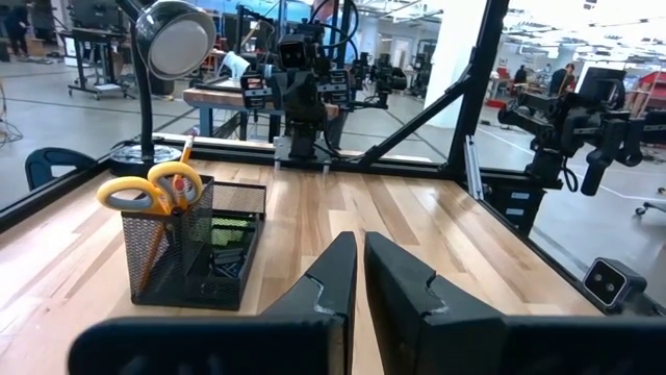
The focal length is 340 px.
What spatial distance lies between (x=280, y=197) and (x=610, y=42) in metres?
5.184

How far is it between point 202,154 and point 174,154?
0.276 ft

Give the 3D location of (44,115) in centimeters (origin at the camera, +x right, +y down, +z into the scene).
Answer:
(-331.6, -85.8, 379.9)

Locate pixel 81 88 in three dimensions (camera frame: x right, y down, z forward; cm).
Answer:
(-362.0, -146.2, 476.0)

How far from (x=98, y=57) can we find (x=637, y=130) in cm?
625.9

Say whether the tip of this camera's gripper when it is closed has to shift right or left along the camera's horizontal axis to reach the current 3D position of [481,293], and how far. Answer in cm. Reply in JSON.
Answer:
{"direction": "right", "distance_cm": 17.1}

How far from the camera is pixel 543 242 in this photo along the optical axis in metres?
2.532

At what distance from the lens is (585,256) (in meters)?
2.393

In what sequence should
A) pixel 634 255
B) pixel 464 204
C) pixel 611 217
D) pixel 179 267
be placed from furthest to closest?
pixel 611 217
pixel 634 255
pixel 464 204
pixel 179 267

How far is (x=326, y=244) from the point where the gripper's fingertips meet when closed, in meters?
0.375

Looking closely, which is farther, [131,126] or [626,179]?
[626,179]

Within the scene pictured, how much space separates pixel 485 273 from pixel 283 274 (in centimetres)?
27.2

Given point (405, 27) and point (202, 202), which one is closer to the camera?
point (202, 202)

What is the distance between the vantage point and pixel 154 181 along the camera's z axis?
25.7cm

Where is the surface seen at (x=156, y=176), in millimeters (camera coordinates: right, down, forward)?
(-134, -10, 251)

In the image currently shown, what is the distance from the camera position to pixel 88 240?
0.419 meters

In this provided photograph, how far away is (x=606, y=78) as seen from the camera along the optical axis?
0.701 m

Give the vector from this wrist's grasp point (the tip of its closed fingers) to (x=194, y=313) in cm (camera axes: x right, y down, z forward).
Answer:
(-15.0, 10.2, 22.2)

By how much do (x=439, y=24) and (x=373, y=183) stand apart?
13.299 ft

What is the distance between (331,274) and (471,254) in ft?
1.567

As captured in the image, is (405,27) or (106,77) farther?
(106,77)

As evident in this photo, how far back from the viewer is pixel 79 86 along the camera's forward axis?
4854 mm

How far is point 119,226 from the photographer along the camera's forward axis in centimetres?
45.5

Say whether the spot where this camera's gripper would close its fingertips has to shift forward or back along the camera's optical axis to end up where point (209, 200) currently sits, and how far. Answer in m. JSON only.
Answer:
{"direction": "forward", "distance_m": 0.258}

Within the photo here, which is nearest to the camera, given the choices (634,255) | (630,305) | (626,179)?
(630,305)

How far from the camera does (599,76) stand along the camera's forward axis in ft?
2.325

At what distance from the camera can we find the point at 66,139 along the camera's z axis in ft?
10.390
